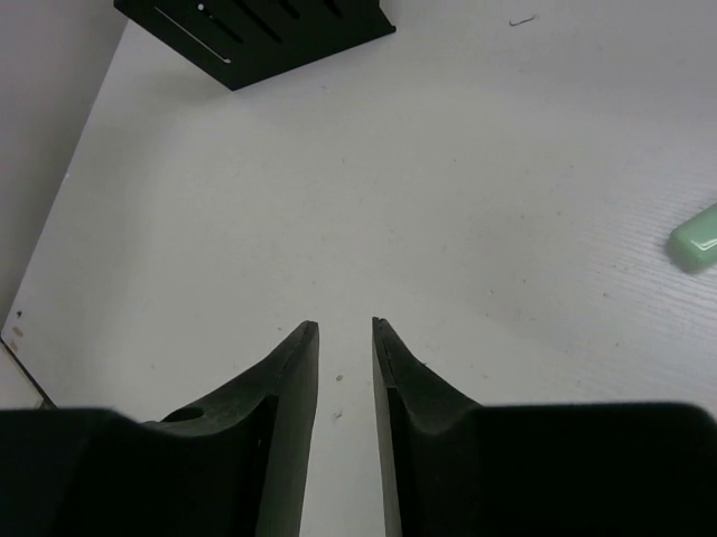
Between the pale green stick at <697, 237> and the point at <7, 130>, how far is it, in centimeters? 75.3
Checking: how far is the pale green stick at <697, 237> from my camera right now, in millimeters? 218
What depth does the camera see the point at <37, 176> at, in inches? 24.5
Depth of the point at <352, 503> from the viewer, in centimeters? 30.0
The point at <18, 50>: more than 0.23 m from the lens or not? yes
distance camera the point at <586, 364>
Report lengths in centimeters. 24.6
